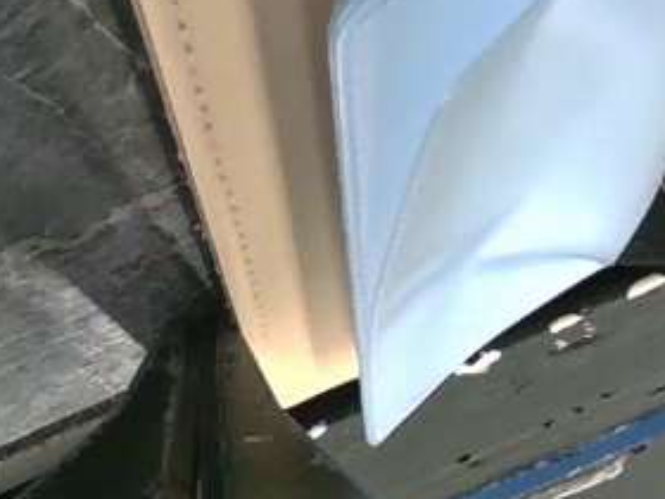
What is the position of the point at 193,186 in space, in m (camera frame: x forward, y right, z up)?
(0.119, -0.016, 0.007)

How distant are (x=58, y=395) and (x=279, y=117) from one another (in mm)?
59

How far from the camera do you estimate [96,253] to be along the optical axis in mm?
127

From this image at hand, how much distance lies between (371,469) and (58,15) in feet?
0.42

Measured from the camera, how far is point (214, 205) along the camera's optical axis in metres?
0.12

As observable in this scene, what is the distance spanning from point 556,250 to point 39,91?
0.260ft

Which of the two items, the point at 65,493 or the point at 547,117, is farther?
the point at 547,117

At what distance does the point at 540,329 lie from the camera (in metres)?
0.18

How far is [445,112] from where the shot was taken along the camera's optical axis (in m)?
0.11

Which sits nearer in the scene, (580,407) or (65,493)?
(65,493)

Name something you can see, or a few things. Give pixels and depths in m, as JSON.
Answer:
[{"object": "card holder", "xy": [236, 72], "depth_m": 0.107}]

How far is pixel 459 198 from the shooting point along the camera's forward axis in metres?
0.13

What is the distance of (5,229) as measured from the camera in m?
0.12

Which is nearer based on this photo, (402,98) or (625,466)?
(402,98)

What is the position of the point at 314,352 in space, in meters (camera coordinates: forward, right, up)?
(0.158, -0.003, -0.016)

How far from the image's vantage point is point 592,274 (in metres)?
0.18

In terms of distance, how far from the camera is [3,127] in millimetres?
106

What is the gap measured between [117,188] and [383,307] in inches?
1.54
